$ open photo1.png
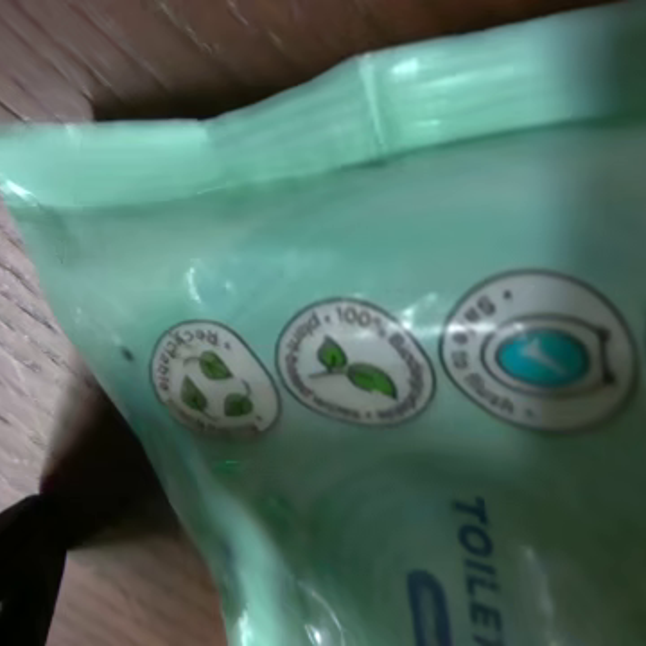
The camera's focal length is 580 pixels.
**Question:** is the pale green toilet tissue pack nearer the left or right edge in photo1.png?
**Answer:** right

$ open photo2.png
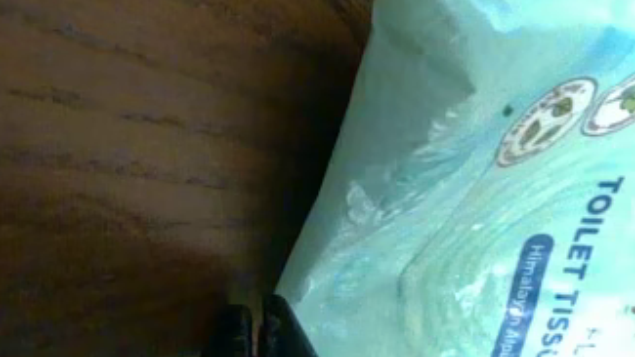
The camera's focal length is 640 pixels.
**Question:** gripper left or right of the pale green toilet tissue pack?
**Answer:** left

